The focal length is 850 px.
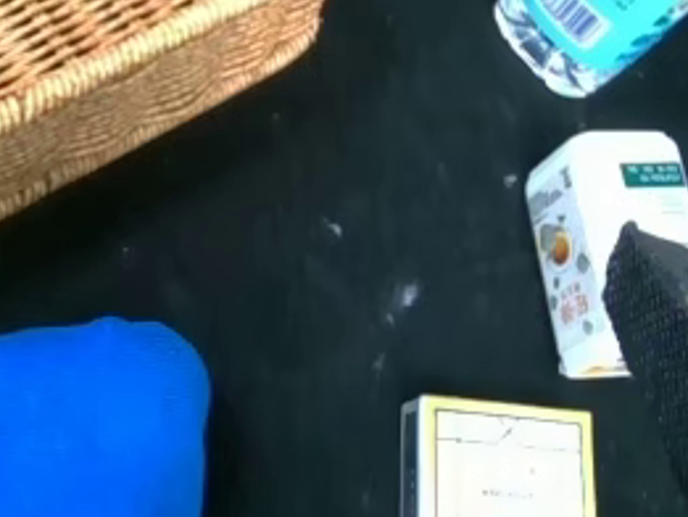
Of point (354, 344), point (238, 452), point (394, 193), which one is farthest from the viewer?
point (394, 193)

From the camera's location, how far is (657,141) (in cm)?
31.0

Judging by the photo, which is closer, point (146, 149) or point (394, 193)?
point (146, 149)

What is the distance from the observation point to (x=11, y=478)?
0.652 feet

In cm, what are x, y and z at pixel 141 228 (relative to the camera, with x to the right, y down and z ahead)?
(-7.0, -1.0, 28.7)

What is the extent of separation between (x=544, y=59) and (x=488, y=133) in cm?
3.7

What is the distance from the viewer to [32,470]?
7.92 inches

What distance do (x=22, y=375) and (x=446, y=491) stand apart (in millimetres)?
137

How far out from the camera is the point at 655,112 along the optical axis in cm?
37.0

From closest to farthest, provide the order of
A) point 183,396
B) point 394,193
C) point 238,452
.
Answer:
point 183,396 < point 238,452 < point 394,193

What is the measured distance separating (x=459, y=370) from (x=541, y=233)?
6.0 cm

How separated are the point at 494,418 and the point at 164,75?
0.15 m

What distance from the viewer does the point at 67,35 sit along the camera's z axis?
297 mm

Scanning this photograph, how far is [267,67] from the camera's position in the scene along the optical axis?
1.030 feet

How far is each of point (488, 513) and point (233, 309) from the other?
0.10 m

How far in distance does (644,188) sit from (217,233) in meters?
0.14

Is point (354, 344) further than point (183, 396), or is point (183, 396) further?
point (354, 344)

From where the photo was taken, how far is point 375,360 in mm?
295

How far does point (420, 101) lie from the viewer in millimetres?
337

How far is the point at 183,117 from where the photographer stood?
0.984ft

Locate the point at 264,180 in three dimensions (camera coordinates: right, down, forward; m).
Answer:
(-0.029, -0.028, 0.306)

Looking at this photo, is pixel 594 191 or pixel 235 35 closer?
pixel 235 35

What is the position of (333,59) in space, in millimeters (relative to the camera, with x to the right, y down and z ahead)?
(-5, -76, 332)
